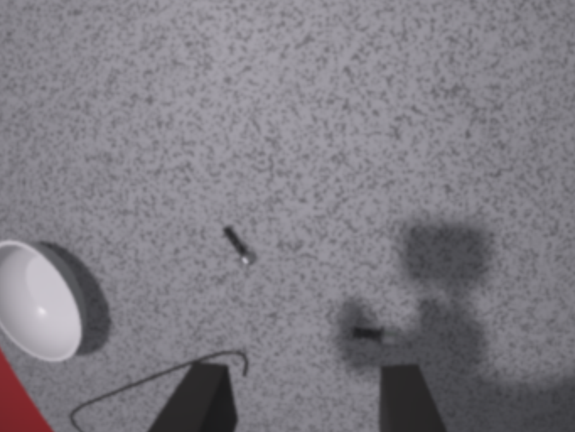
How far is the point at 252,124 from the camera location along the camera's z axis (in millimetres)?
266

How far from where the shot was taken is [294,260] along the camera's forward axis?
29.0 centimetres

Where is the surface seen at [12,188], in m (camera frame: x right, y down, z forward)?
(-0.241, -0.019, 0.300)

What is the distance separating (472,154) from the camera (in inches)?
10.08

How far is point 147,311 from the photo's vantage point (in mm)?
315

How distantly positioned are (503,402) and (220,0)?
1.336ft

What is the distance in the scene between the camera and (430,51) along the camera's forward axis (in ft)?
0.788

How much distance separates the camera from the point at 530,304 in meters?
0.283

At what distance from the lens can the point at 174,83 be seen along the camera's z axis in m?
0.263

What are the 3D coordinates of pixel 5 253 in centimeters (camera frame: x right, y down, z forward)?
(-24.4, 3.7, 29.4)

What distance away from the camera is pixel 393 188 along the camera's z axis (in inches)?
10.56

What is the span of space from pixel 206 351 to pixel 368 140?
0.210 m
